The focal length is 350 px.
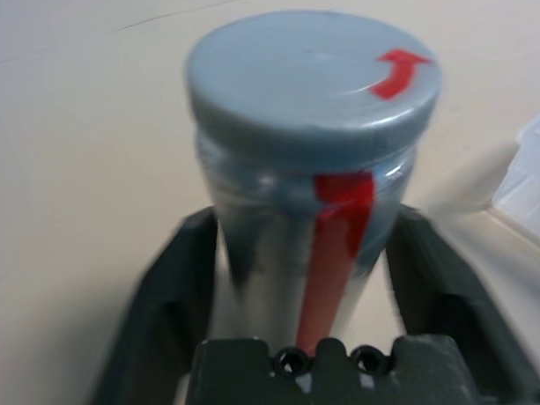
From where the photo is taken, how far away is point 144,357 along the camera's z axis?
0.066 meters

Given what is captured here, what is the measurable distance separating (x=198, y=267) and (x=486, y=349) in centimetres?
6.5

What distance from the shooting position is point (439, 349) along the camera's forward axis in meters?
0.061

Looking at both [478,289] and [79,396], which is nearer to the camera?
[478,289]

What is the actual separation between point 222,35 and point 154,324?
0.210ft

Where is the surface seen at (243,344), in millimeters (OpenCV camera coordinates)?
(-5, 26, 63)

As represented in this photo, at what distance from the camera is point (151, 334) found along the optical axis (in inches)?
2.73

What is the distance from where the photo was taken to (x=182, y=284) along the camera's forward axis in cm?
8.1

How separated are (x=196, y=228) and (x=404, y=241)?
59 millimetres

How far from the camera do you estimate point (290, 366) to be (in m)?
0.063

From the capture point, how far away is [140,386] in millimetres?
64

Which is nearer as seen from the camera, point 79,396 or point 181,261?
point 181,261

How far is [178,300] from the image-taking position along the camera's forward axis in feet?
0.252

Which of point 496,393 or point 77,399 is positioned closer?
point 496,393

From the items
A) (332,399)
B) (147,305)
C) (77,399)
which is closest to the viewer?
(332,399)

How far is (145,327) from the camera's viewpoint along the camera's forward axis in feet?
0.230

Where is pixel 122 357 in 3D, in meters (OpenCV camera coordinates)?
(-0.027, 0.029, 0.064)

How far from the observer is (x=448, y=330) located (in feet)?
0.250

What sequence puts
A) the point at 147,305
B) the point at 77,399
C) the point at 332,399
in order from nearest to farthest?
the point at 332,399 < the point at 147,305 < the point at 77,399

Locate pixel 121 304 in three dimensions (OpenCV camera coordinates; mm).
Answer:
(-67, 46, 156)

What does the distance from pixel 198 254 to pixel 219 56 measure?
0.049 meters
